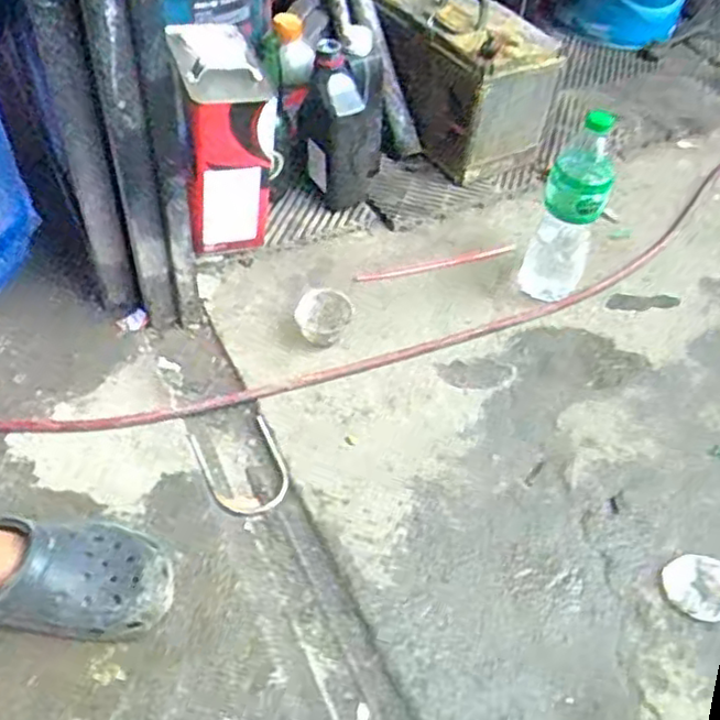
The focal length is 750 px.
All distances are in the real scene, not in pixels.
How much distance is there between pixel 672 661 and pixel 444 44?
816 mm

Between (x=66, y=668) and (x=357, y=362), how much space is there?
46.7 cm

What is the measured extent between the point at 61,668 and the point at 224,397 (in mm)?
336

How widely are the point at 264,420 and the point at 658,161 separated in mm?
777

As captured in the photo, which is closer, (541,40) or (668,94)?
(541,40)

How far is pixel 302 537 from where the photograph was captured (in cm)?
80.3

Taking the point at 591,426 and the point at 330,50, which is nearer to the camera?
the point at 591,426

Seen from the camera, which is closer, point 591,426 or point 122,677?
point 122,677

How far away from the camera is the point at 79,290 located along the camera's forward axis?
1.008 metres

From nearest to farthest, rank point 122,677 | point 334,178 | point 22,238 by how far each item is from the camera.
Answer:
point 122,677, point 22,238, point 334,178

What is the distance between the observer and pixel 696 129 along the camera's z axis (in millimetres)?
1240

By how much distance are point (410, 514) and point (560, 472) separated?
179mm

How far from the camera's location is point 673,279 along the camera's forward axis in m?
1.040

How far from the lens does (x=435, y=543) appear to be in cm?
79.6

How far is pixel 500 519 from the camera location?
813 millimetres

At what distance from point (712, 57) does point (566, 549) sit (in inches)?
35.77

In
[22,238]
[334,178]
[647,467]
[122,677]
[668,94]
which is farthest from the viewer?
[668,94]

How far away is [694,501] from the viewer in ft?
2.656

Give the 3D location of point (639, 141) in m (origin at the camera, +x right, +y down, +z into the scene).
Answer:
(0.459, -0.360, 1.240)

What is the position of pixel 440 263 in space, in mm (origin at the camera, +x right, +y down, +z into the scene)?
(117, -139, 1088)

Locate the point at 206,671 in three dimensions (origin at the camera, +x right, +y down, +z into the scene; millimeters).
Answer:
(-143, 289, 701)

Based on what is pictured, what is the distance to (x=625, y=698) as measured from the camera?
692 mm

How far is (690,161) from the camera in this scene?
1210 mm
